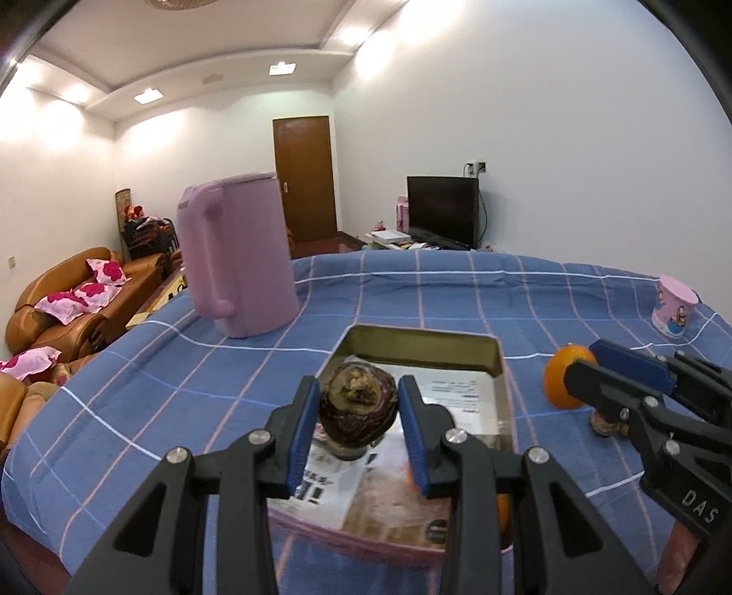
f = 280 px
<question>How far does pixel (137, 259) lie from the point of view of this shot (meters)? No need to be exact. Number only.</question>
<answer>2.84</answer>
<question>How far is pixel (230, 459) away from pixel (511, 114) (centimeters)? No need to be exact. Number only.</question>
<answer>177</answer>
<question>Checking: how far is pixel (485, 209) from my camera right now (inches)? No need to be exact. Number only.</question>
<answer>61</answer>
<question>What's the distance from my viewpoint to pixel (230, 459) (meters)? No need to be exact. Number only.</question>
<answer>0.07</answer>
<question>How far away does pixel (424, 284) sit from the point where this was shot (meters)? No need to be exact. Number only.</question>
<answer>0.42</answer>
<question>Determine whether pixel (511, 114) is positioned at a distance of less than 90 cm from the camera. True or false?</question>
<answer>False</answer>
